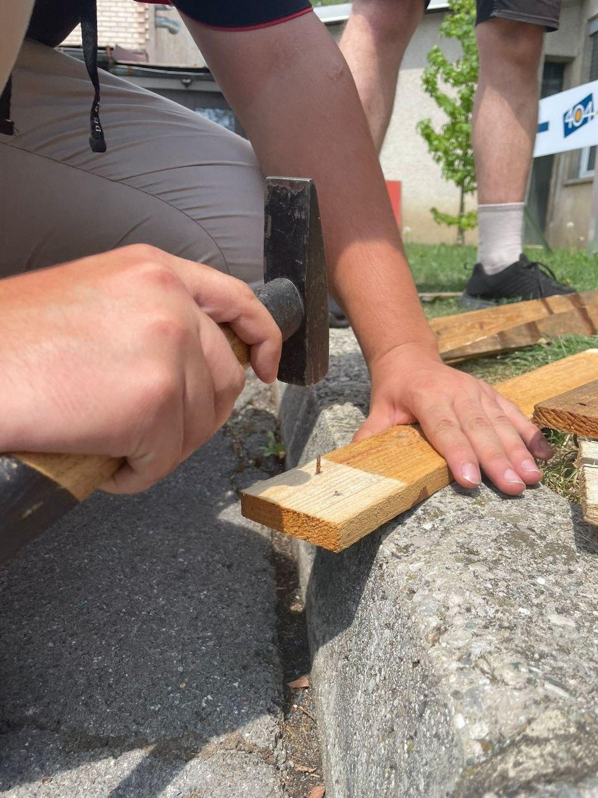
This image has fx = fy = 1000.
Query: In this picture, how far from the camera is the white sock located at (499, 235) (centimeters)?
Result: roughly 207.8 cm
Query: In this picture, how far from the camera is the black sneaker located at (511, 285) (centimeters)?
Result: roughly 204.3 cm
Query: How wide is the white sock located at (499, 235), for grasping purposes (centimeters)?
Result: roughly 9.4 cm
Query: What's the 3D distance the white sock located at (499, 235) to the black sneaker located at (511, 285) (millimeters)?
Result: roughly 114 mm
